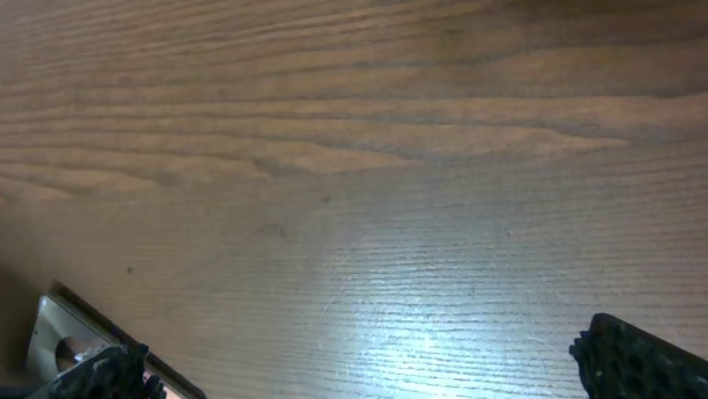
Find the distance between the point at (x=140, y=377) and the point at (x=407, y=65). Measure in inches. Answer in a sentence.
Between the point at (x=140, y=377) and the point at (x=407, y=65), the distance is 8 inches.
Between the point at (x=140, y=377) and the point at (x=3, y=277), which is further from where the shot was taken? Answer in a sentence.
Comparing how far the point at (x=3, y=277) and the point at (x=140, y=377) are from the camera, the farther is the point at (x=3, y=277).
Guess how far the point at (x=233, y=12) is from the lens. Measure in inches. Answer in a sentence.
Relative to the camera, the point at (x=233, y=12) sits at a depth of 11 inches.
